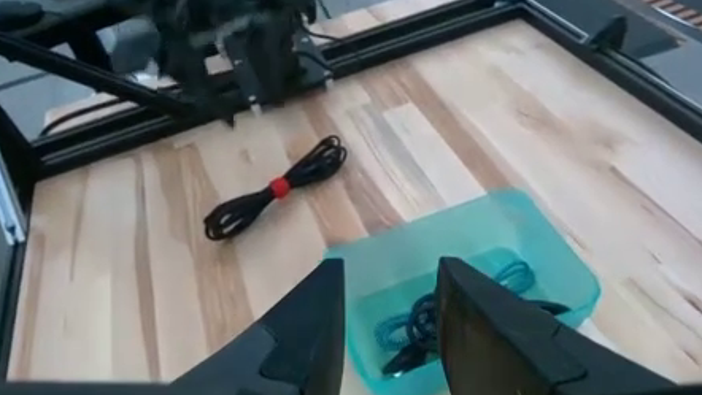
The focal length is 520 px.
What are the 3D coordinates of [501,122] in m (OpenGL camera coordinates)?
(0.179, 0.089, -0.613)

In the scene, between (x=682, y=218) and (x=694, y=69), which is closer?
(x=682, y=218)

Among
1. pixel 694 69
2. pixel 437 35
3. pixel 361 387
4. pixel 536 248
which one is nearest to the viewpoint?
pixel 361 387

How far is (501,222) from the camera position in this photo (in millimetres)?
474

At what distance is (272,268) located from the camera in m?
0.51

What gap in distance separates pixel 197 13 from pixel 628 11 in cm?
244.7

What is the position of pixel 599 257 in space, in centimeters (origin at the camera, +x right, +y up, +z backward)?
(22.3, -5.4, -46.3)

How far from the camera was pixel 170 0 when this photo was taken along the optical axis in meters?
0.41

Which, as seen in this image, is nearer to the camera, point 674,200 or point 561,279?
point 561,279

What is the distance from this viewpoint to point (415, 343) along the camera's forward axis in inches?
15.85

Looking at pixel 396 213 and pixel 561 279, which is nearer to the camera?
pixel 561 279

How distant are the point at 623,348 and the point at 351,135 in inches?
14.73

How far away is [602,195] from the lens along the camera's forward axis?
0.51 meters

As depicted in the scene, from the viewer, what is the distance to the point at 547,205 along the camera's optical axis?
20.23 inches

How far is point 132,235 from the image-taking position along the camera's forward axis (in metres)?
0.58

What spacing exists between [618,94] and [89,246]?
2.116ft

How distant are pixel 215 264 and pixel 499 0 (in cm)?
57.8

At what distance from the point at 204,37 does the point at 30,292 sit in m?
0.34

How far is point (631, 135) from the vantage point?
0.56m

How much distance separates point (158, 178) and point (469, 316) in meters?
0.62

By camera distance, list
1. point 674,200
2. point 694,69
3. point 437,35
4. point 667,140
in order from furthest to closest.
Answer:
point 694,69 > point 437,35 > point 667,140 > point 674,200

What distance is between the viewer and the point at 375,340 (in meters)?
0.44

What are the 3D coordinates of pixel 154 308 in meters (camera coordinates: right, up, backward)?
(-0.192, -0.109, -0.497)
